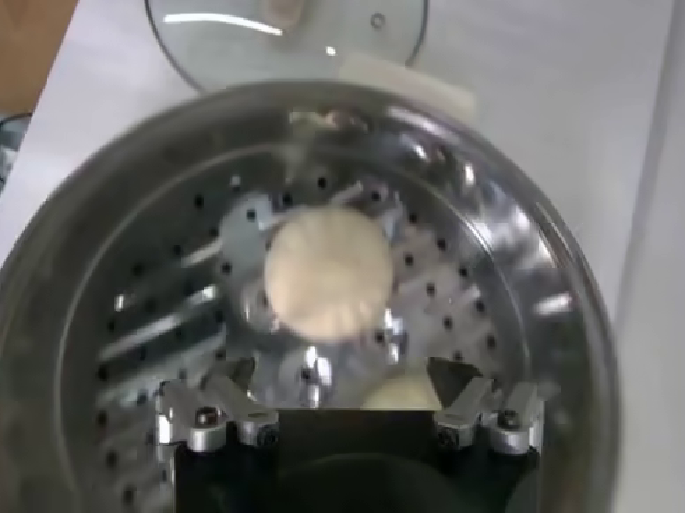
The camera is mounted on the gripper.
Would you say the point at (582, 234) is behind the point at (268, 452), depth-wise, from the camera's view? Reply YES or NO.
YES

Give me the depth of the point at (38, 269). Use centimetres. Round it.
20

how far away is the point at (43, 427) from the point at (571, 89)
Use centimetres. Round it.
55

Say which is more distant from the camera: the point at (122, 223) or the point at (581, 62).
point at (581, 62)

Which has the lower depth value, the point at (43, 427) or the point at (571, 89)?
point at (43, 427)

How far would I have to move to get from the point at (581, 62) to the point at (38, 269) in a straight line? Use centimetres. Round it.
54

